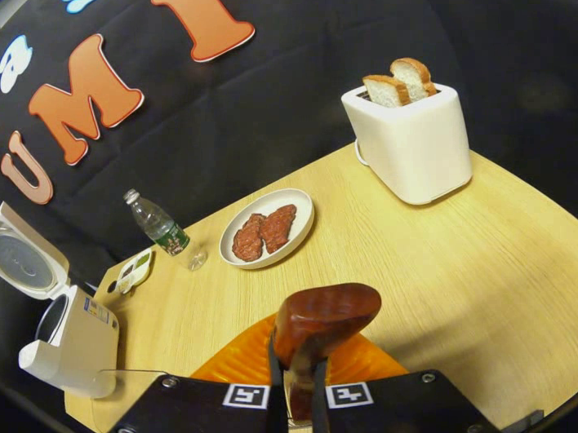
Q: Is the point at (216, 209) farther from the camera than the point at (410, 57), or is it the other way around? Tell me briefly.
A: The farther one is the point at (216, 209).
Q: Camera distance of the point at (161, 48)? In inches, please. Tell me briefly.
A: 17.1 inches from the camera.
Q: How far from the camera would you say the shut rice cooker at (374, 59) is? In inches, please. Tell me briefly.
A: I can't find the shut rice cooker in this picture.
